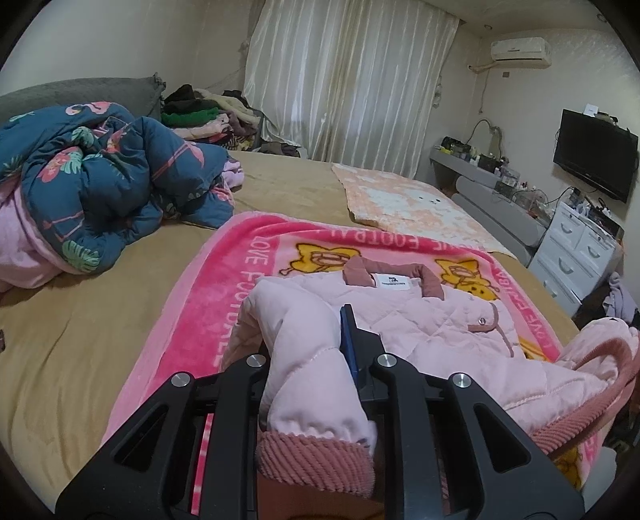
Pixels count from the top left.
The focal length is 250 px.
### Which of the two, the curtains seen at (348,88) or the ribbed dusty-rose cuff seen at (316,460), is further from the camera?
the curtains

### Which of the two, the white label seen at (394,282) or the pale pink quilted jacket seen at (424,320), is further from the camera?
the white label

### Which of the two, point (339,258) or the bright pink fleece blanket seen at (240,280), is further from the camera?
point (339,258)

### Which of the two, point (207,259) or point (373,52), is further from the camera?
point (373,52)

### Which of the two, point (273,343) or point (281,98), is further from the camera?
point (281,98)

